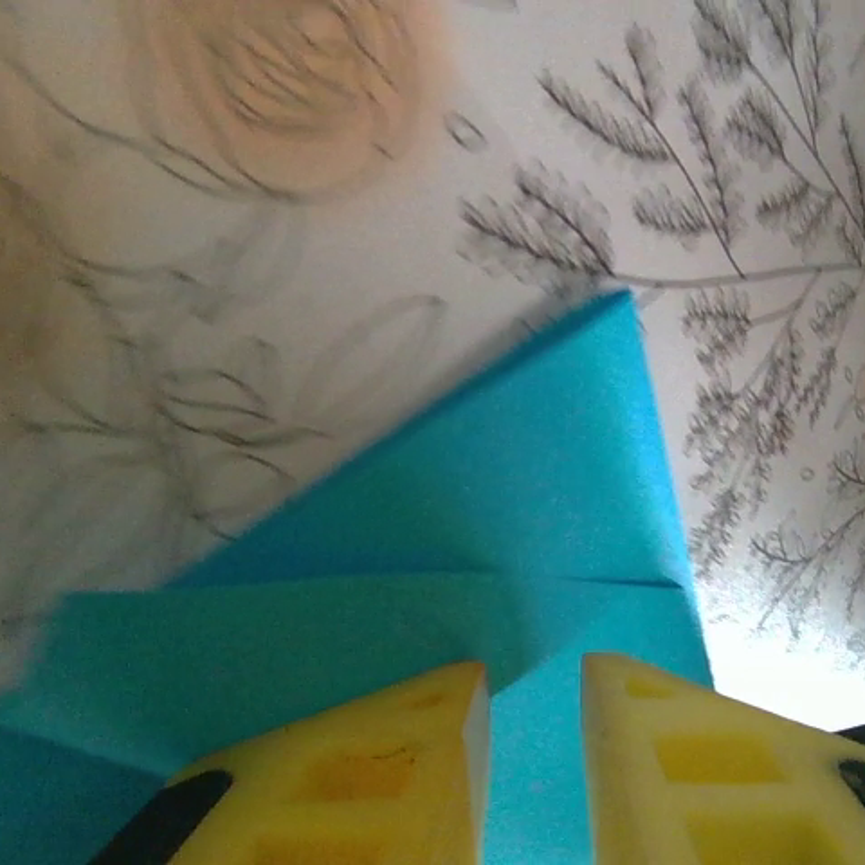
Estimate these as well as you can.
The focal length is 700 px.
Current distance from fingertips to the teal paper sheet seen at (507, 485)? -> 1.1 inches from the fingertips.
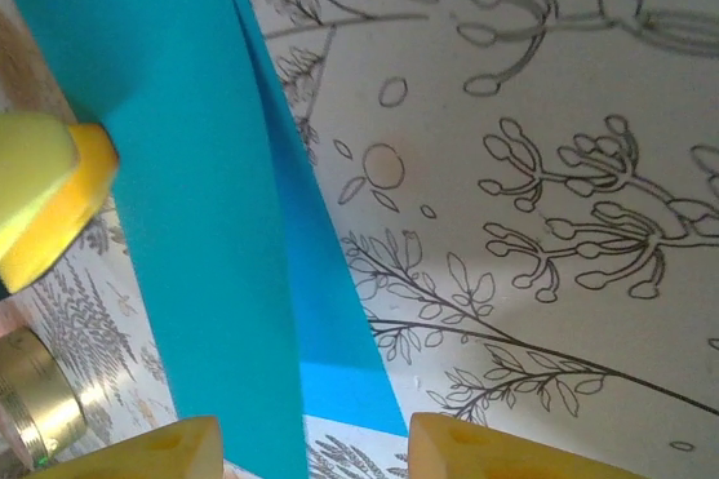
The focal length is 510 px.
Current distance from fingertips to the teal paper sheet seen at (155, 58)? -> 3.9 inches from the fingertips.
